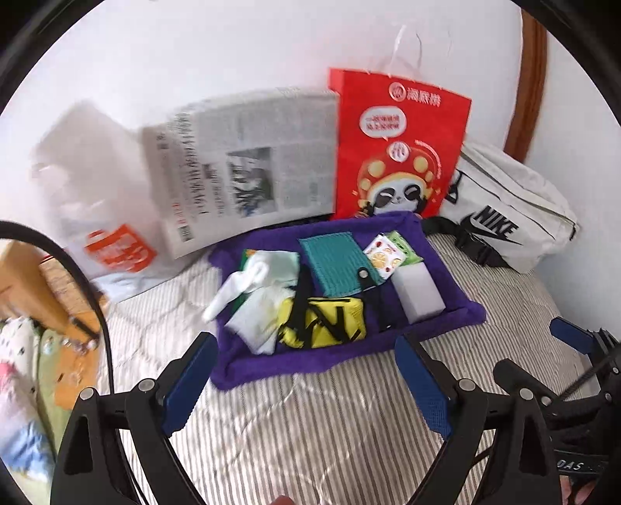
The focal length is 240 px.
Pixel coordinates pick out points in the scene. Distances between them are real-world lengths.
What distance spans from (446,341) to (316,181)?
301 millimetres

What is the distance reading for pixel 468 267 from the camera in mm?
371

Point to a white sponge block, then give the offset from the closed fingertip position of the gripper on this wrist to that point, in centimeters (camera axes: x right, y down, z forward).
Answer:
(417, 291), offset (15.0, -0.5, 16.7)

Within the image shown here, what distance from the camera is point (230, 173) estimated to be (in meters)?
0.299

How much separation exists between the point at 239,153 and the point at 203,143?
0.051 m

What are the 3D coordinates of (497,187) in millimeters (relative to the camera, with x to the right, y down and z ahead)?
(358, -154, 322)

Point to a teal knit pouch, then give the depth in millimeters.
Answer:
[334, 260], 345 millimeters

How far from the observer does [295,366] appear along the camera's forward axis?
10.08 inches

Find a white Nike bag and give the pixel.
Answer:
[509,210]

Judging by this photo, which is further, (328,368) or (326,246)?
(326,246)

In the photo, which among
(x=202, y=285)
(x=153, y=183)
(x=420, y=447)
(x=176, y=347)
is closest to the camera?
(x=420, y=447)

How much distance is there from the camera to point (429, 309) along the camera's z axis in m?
0.281

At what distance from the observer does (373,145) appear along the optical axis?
12.07 inches

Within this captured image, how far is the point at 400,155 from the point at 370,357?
0.298 m

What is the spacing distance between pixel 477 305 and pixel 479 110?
443 millimetres

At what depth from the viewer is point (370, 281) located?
1.055 feet

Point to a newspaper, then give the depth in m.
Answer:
[245, 171], 0.303 m

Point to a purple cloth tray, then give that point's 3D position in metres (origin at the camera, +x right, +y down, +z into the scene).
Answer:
[349,354], at (0.050, 0.097, 0.261)

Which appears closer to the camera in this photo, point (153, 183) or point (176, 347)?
point (153, 183)

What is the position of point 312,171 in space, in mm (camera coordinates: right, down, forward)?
(8, -143, 325)

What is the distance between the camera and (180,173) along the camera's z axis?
27.1 centimetres

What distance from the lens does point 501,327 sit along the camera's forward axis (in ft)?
0.950

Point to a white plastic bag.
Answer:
[97, 194]
